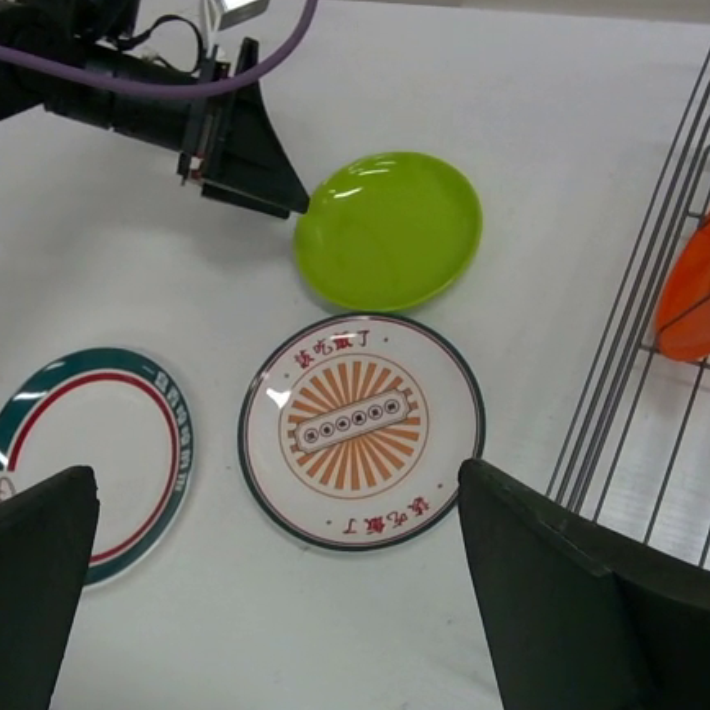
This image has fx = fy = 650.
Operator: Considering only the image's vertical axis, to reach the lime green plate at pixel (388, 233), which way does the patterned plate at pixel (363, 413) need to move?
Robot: up
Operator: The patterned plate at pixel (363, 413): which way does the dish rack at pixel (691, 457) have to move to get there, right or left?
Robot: left
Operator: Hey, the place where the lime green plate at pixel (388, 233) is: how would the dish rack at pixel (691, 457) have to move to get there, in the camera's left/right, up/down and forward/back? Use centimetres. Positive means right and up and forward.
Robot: -17.7, 17.0, 11.7
